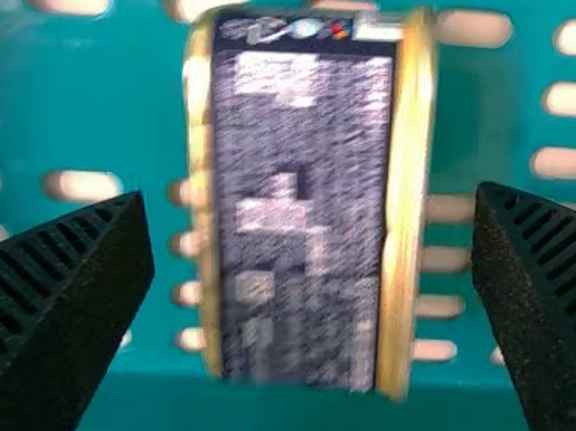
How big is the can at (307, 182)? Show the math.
Physical size ≈ 8.8 cm
Edges: (304, 383), (310, 10)
Size in the image = √((310 - 304)² + (383 - 10)²) = 373 px
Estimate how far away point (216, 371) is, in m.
0.146
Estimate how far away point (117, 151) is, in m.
0.182
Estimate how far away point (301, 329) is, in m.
0.142
